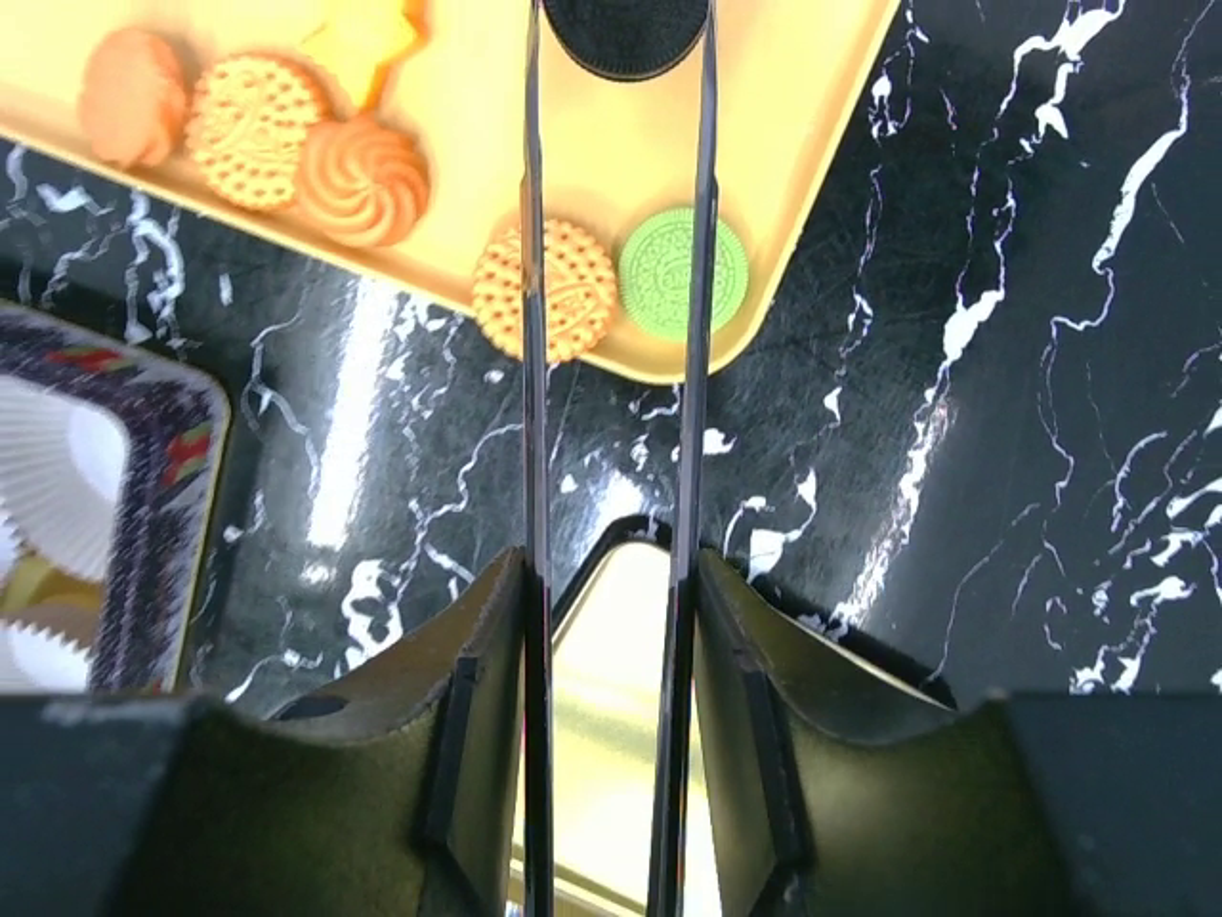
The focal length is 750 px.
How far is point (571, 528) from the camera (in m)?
0.290
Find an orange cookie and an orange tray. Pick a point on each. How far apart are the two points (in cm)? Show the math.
Orange cookie: at (256, 106), depth ≈ 23.6 cm
Orange tray: at (795, 62), depth ≈ 23.9 cm
Gap in the image plane ≈ 17.3 cm
Depth gap = 23.9 - 23.6 = 0.3 cm
Distance = √(gap in the image plane² + depth gap²) = √(17.3² + 0.3²) = 17.3 cm
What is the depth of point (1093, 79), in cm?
24.0
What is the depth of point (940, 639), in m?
0.299
